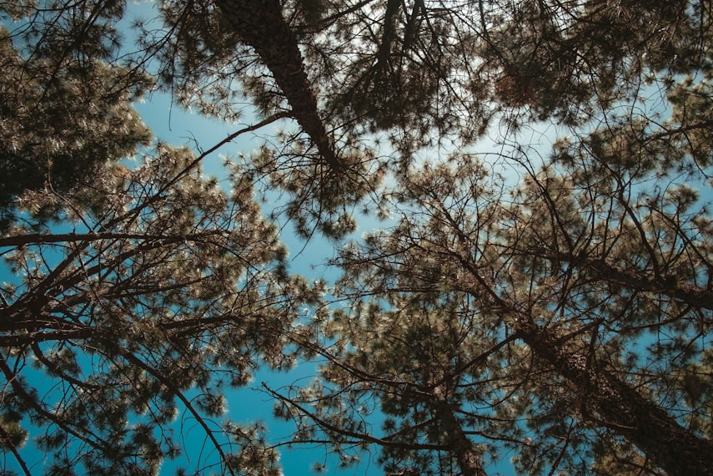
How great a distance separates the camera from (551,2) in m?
3.36

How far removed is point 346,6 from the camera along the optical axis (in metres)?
4.08

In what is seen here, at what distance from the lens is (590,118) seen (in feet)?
12.1

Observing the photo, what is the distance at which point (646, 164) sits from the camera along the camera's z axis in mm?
4469

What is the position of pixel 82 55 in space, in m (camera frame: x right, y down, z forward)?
(-2.21, -1.47, 3.61)

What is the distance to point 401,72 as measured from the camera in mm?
4172

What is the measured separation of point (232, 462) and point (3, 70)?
4257 mm

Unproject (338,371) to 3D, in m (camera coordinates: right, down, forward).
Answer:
(-0.20, 1.62, 4.99)

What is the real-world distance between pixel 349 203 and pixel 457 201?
1.29 metres

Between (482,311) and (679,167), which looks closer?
(482,311)

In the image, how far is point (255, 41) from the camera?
319 cm

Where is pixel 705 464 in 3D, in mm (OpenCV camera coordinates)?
(2094, 1356, 2328)

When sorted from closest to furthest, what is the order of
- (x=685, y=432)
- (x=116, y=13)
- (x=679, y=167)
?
(x=685, y=432)
(x=116, y=13)
(x=679, y=167)

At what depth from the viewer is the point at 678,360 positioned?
407 centimetres

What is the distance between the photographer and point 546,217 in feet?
14.8

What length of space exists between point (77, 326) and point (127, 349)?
484 millimetres

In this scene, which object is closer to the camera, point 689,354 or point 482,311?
point 482,311

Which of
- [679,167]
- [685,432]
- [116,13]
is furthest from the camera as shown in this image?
[679,167]

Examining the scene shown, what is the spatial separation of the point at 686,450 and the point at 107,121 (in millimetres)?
6383

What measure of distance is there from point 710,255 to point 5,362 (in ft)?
25.2

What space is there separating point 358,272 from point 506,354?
6.90 ft

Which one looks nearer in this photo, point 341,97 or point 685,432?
point 685,432

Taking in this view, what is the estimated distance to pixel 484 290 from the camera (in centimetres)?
295
